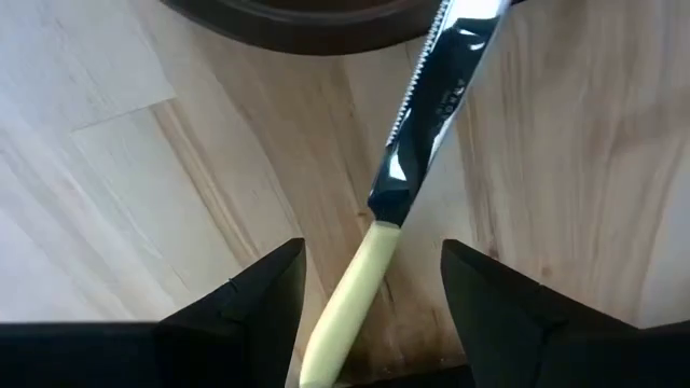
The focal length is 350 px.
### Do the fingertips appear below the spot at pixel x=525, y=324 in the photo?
no

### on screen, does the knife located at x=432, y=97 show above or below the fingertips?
above

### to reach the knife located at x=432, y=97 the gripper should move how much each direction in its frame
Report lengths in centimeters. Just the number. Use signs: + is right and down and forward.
(+1, -5, +1)

